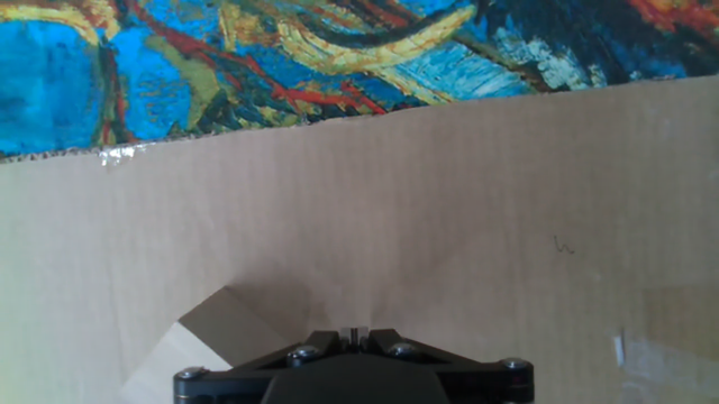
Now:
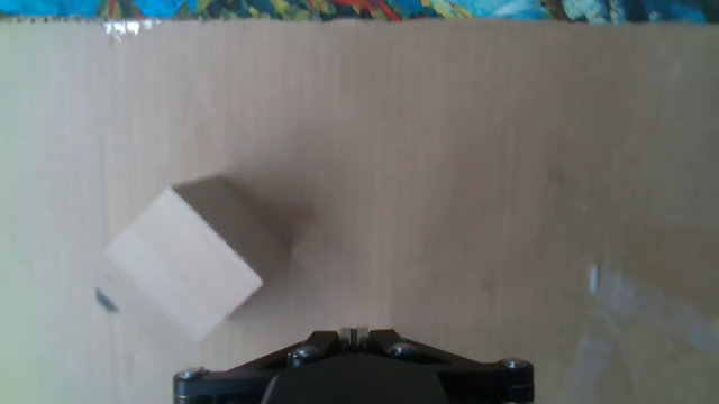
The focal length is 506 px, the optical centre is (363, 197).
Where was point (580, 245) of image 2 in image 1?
[599, 313]
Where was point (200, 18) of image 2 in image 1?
[192, 135]
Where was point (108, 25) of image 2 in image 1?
[104, 153]
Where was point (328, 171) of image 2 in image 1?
[332, 268]
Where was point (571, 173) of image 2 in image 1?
[578, 242]
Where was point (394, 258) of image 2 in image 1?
hidden
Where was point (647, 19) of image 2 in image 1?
[629, 79]
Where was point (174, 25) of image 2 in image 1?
[167, 145]
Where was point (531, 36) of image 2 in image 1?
[516, 112]
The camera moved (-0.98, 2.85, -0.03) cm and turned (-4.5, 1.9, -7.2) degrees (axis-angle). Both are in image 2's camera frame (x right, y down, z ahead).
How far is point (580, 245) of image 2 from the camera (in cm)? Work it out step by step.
Match in image 1: (599, 313)
Lens distortion: small
Corrected for the turn = (599, 313) rotated by (4.5, -1.9, 7.2) degrees = (562, 297)
Parallax in y = 297 − 245 = 52 px
Pixels from centre = 297 − 197 = 100 px
Depth = (focal length × move down − pixels from centre × move ahead) / parallax = (506 × 2.85 − 100 × (-0.03)) / 52 = (1442.1 − (-3)) / 52 = 1445.1 / 52 = 27.8 cm
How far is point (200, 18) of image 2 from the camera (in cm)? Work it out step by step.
Match in image 1: (192, 135)
Lens distortion: small
Corrected for the turn = (192, 135) rotated by (4.5, -1.9, 7.2) degrees = (182, 71)
Parallax in y = 71 − 18 = 53 px
Pixels from centre = 71 − 197 = -126 px
Depth = (focal length × move down − pixels from centre × move ahead) / parallax = (506 × 2.85 − (-126) × (-0.03)) / 53 = (1442.1 − 3.78) / 53 = 1438.32 / 53 = 27.1 cm
